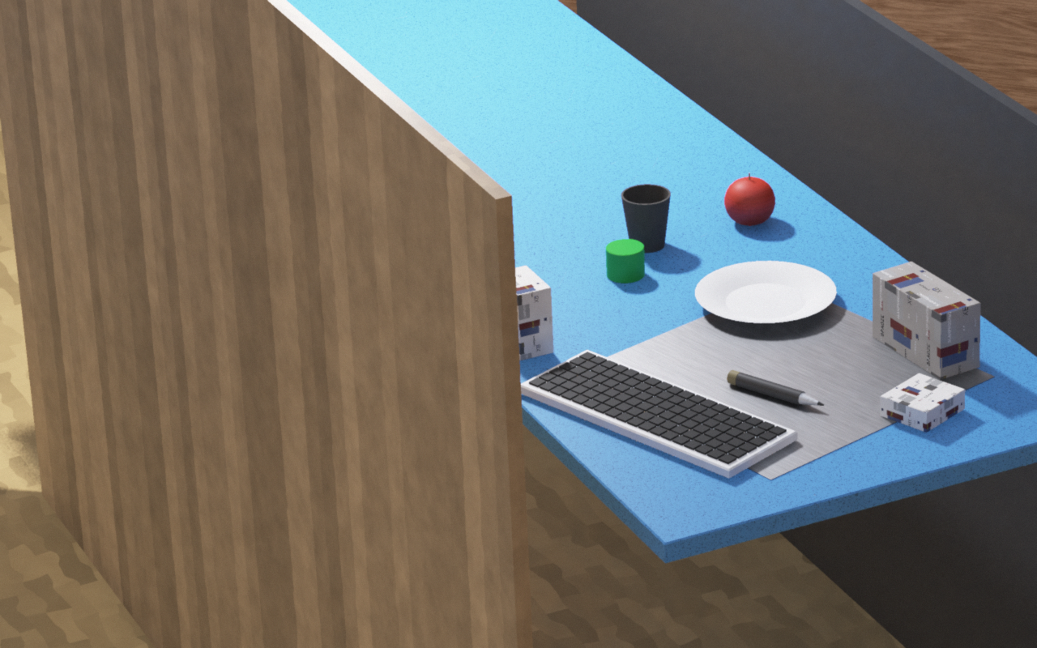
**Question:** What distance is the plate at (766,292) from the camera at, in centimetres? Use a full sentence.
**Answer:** The distance between the lens and the plate at (766,292) is 507 centimeters.

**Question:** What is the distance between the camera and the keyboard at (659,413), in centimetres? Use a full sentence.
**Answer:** The keyboard at (659,413) has a depth from the camera of 474 centimeters.

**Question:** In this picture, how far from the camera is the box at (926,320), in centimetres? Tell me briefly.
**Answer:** The depth of the box at (926,320) is 482 centimeters.

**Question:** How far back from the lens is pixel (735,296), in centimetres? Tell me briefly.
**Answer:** The distance from the camera to pixel (735,296) is 506 centimeters.

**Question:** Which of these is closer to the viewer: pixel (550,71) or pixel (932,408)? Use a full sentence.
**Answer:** Comparing how far pixel (550,71) and pixel (932,408) are from the camera, the nearer is pixel (932,408).

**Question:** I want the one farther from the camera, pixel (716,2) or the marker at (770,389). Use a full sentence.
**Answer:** Comparing pixel (716,2) with the marker at (770,389), the object at greater depth is pixel (716,2).

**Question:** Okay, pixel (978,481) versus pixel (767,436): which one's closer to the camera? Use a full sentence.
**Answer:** In this photo, of pixel (978,481) and pixel (767,436), the one closer to the camera is pixel (767,436).

